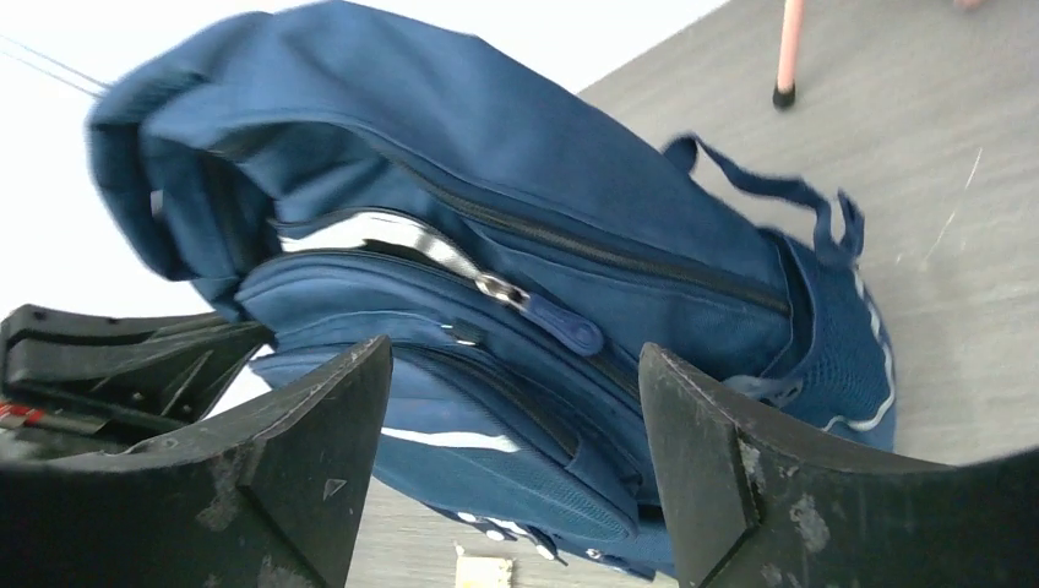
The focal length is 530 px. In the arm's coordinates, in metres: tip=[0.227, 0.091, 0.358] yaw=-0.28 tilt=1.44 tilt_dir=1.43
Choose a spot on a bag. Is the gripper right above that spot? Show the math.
Bag: at (536, 250)
Spot straight below the gripper: (627, 399)
Error right in the picture ≈ 0.004 m
Error up in the picture ≈ 0.037 m
Picture right, in the arm's axes = (cos(yaw), sin(yaw)) = (cos(-0.28), sin(-0.28)) = (0.961, -0.276)
Picture up, in the arm's axes = (-sin(yaw), cos(yaw)) = (0.276, 0.961)
Move = error right × picture right + error up × picture up = 0.004 × (0.961, -0.276) + 0.037 × (0.276, 0.961) = (0.014, 0.034) m
Target = tip + move = (0.227, 0.091) + (0.014, 0.034) = (0.241, 0.125) m
Length of the move = √(0.014² + 0.034²) = 0.037 m
Lined up (within 0.02 m)? 0.037 ≥ 0.02, so no
